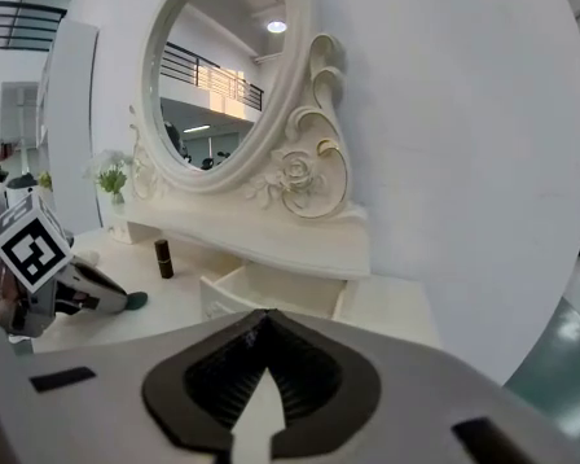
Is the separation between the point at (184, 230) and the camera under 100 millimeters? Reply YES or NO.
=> NO.
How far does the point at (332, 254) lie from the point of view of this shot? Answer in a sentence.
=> In camera coordinates, the point at (332, 254) has a depth of 257 millimeters.
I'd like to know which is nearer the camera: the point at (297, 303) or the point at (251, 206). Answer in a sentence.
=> When the point at (297, 303) and the point at (251, 206) are compared by distance to the camera, the closer is the point at (297, 303).
